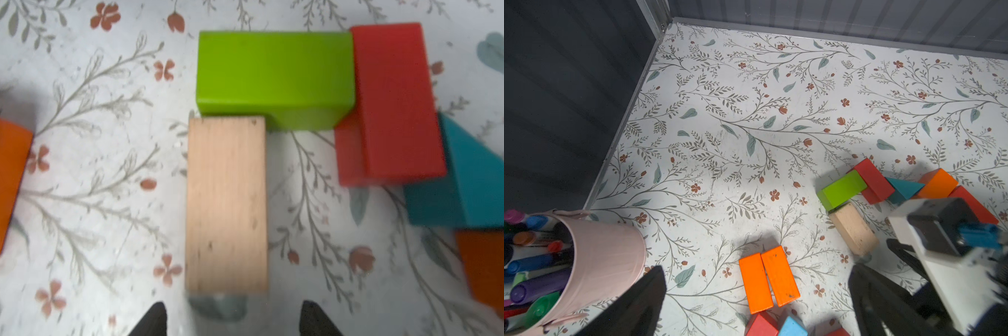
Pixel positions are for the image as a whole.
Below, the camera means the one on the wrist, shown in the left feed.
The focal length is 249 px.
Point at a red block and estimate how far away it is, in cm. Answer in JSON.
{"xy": [393, 99], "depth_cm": 9.3}
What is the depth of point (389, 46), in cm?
9.6
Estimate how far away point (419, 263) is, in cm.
11.0
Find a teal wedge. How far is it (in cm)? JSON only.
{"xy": [493, 188], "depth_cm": 8.7}
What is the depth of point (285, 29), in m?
0.13
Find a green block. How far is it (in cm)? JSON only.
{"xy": [273, 73], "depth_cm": 9.5}
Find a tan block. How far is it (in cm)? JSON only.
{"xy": [225, 205], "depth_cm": 8.8}
